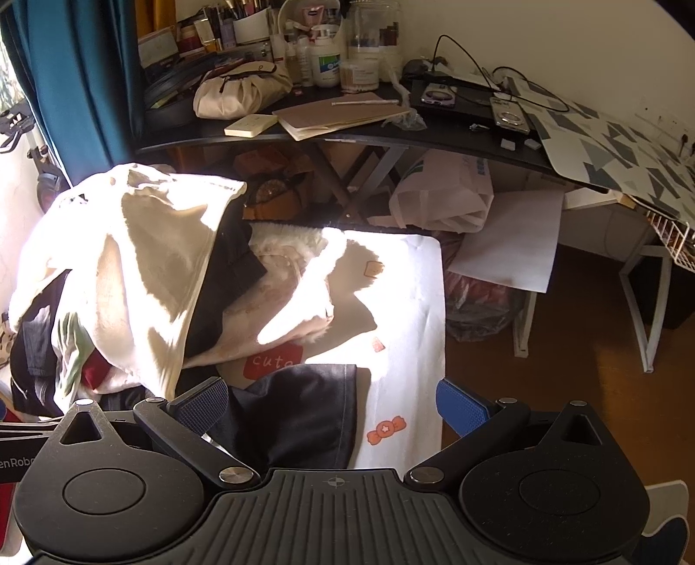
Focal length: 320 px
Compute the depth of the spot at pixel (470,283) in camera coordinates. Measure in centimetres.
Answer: Approx. 88.3 centimetres
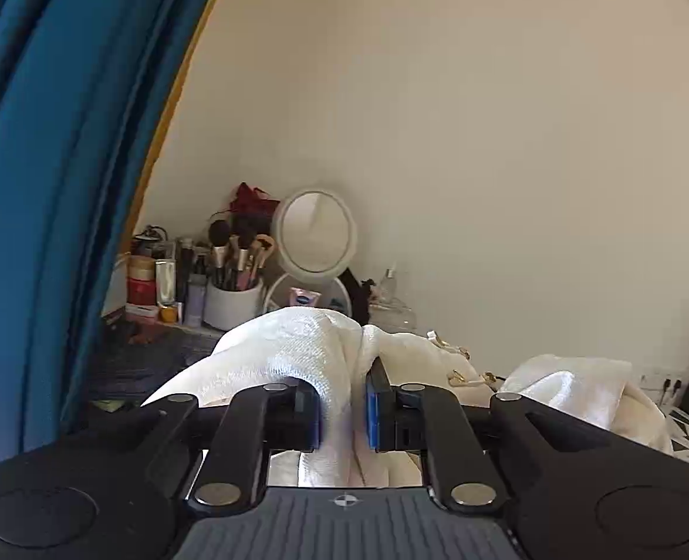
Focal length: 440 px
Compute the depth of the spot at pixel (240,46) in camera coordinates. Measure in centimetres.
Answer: Approx. 95.0 centimetres
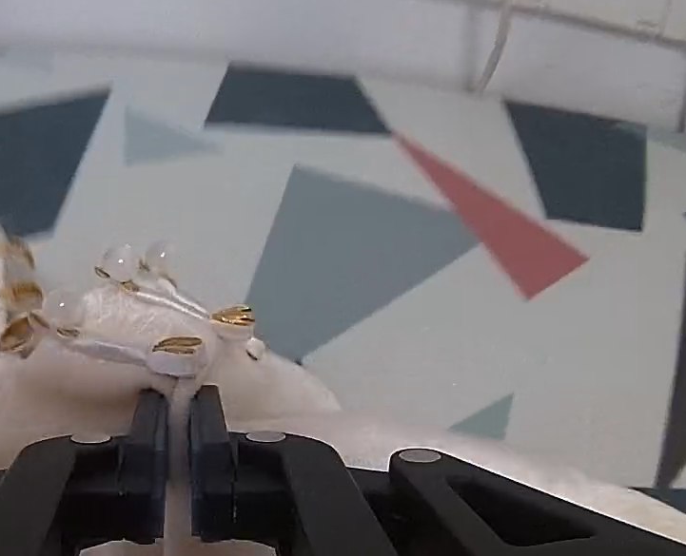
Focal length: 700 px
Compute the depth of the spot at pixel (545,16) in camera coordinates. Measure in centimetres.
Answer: Approx. 42.8 centimetres
